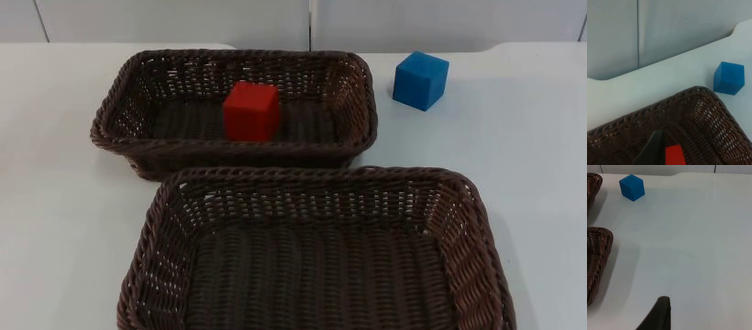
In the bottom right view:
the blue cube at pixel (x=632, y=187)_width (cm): 7.5
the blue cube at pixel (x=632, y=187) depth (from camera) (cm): 59.4
